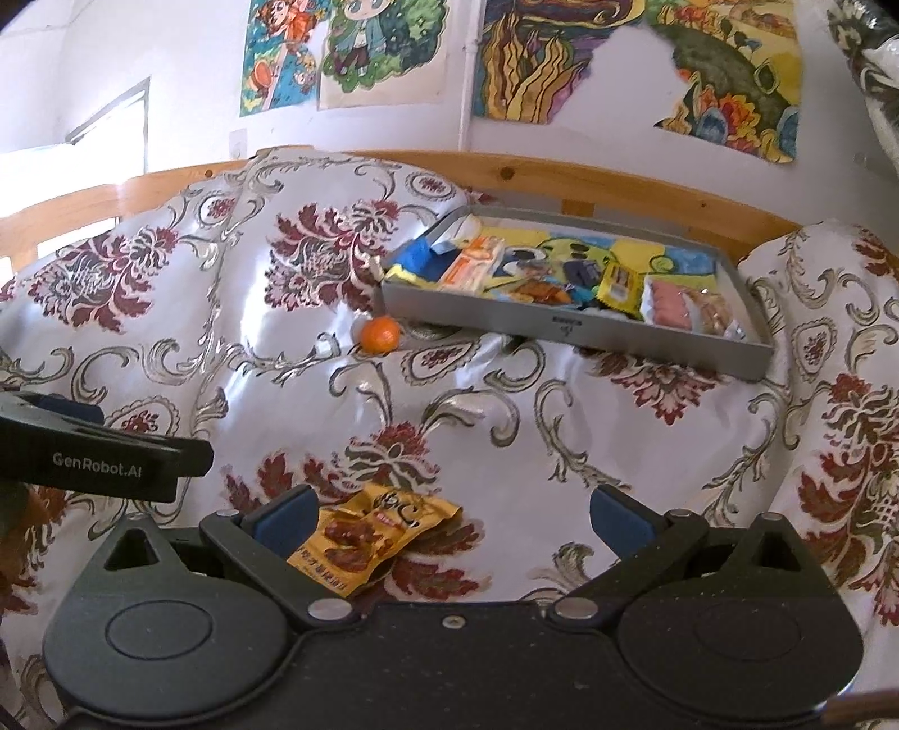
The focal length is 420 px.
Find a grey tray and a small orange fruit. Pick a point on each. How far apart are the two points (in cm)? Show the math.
Grey tray: at (568, 327), depth ~ 33.1 cm
Small orange fruit: at (381, 334), depth ~ 37.3 cm
Difference across the image ~ 15.8 cm
Depth difference = 37.3 - 33.1 = 4.2 cm
Distance = sqrt(difference across the image**2 + depth difference**2) = sqrt(15.8**2 + 4.2**2) = 16.3 cm
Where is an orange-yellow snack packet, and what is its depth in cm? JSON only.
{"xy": [374, 539], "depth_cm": 21.5}
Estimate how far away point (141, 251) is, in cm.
35.2
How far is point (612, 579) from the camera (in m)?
0.062
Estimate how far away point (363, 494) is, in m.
0.256
